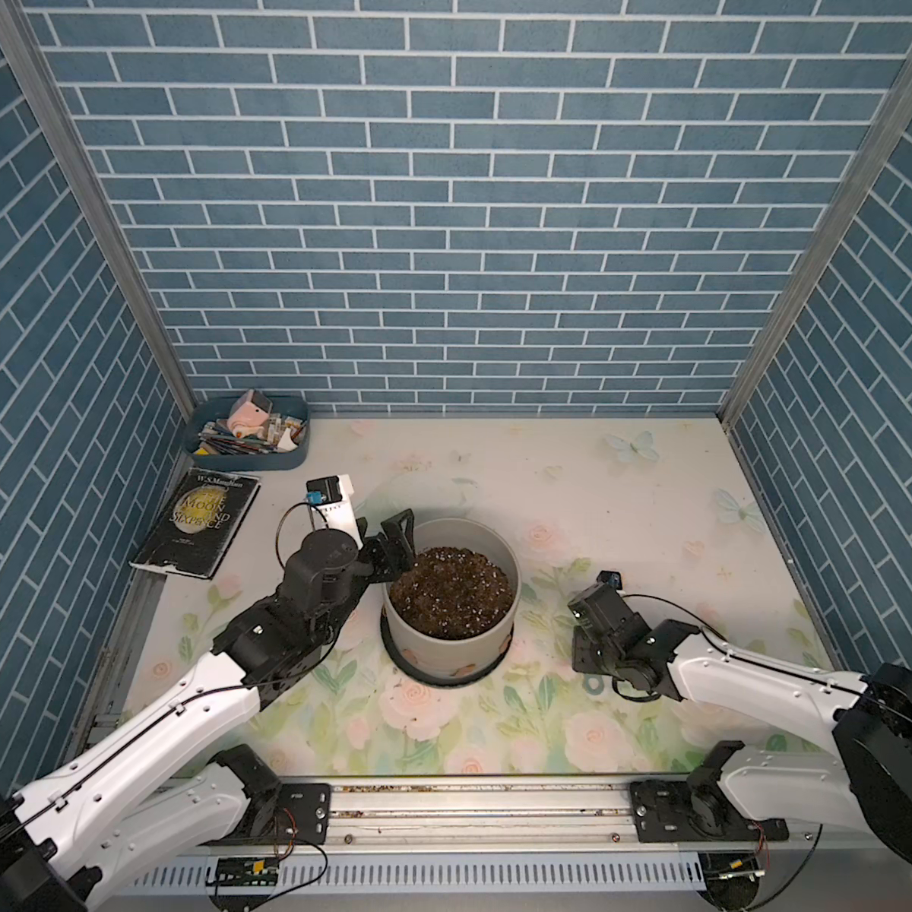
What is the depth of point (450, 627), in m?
0.818
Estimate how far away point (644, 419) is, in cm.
129.2
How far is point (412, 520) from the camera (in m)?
0.724
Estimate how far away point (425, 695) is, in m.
0.855
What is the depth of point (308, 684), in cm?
86.7
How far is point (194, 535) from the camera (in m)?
1.019
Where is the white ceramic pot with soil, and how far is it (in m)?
(455, 615), 0.827 m
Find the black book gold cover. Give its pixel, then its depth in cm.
(198, 521), 103.5 cm
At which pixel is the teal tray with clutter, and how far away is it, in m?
(250, 429), 1.130 m
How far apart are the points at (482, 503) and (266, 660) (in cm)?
63.4
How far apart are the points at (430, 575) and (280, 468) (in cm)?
43.5
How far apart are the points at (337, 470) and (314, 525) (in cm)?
52.9
